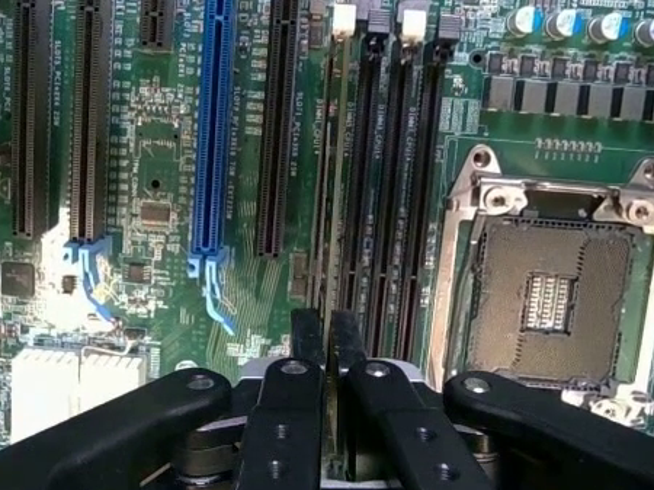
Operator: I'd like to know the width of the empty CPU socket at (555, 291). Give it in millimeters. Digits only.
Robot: 50
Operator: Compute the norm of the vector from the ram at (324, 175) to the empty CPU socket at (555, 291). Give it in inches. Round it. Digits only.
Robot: 3
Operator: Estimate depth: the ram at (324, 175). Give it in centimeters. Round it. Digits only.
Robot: 19
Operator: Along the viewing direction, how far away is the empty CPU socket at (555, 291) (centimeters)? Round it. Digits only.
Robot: 19
